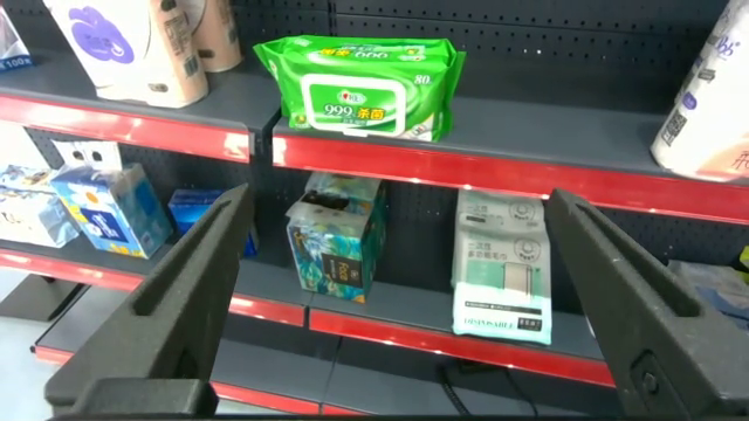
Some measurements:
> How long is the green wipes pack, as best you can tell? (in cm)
about 19.4 cm
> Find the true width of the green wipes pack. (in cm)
about 10.6 cm
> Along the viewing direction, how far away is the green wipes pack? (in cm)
about 40.2 cm
